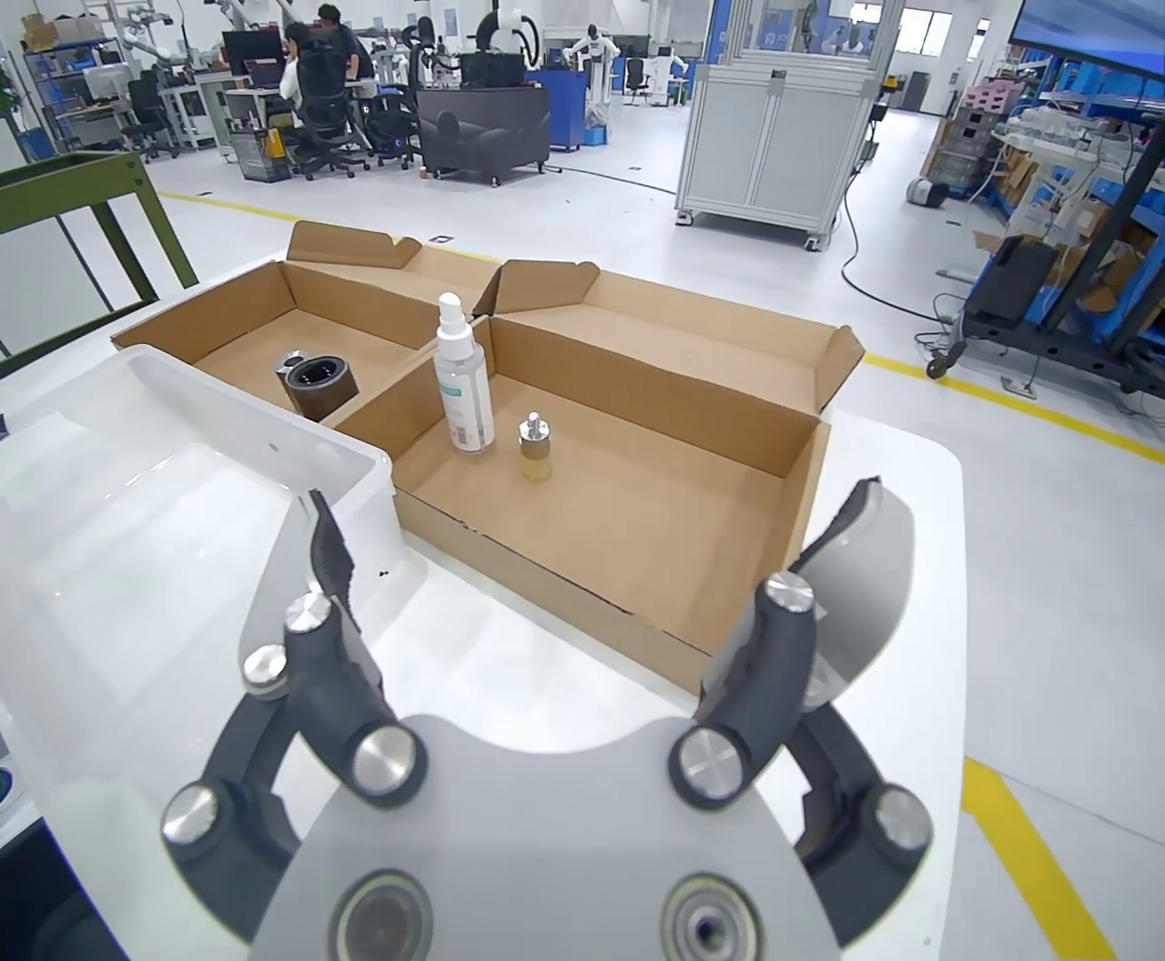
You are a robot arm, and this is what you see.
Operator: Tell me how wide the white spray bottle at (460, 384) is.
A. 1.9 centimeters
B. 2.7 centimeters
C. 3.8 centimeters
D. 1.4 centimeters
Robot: C
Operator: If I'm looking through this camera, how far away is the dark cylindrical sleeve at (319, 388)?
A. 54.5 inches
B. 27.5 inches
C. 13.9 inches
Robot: C
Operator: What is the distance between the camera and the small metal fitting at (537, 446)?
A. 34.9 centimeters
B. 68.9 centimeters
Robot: A
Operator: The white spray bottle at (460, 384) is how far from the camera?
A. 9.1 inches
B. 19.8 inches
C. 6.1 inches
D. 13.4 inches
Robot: D
